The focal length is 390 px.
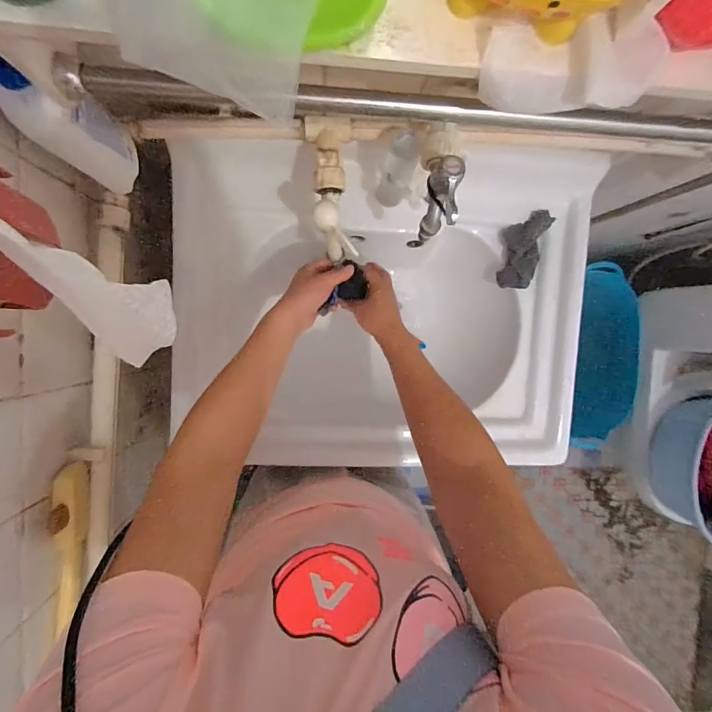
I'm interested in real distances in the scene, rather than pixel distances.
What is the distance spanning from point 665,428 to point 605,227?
1.918ft

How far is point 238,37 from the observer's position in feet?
0.733

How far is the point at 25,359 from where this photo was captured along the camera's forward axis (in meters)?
0.369

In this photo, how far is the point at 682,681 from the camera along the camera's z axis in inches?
62.11

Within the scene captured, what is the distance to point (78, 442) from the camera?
43.4 centimetres

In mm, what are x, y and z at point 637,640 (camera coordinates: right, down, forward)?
(1166, 1179, 1621)

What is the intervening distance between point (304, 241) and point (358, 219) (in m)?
0.089

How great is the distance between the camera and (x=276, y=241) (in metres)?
0.578

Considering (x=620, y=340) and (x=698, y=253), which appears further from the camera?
(x=620, y=340)

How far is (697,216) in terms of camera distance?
912 millimetres

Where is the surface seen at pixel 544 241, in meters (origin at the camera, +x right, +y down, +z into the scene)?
(0.291, -0.176, 0.605)

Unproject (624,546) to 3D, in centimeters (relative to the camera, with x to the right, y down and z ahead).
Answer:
(106.7, 75.5, 155.4)

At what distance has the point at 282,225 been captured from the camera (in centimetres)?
57.4

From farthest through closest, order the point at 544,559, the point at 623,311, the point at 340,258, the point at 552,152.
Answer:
the point at 623,311, the point at 552,152, the point at 340,258, the point at 544,559

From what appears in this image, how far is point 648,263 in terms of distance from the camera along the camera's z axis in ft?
3.592

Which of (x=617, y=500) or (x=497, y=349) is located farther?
(x=617, y=500)

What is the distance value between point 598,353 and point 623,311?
0.544 ft

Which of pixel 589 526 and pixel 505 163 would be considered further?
pixel 589 526

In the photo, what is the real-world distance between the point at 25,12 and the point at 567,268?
639 millimetres

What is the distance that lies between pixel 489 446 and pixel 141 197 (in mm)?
496

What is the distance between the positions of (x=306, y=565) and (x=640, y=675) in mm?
210

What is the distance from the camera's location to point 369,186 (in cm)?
57.3

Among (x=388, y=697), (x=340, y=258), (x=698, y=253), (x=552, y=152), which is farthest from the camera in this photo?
(x=698, y=253)
